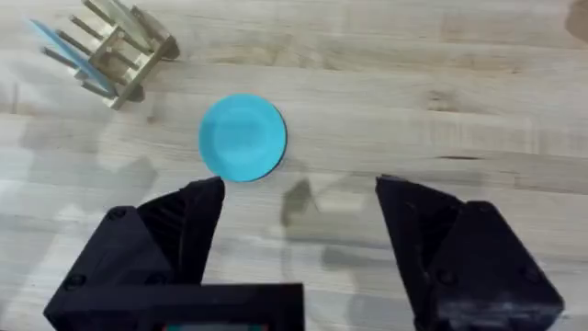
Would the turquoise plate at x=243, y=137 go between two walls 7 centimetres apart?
No.
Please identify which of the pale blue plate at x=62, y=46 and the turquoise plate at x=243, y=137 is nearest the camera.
The pale blue plate.
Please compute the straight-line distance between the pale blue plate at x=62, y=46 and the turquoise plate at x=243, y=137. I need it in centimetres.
21.3 centimetres.
